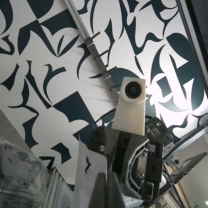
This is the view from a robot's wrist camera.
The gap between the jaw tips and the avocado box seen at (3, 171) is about 12.3in.
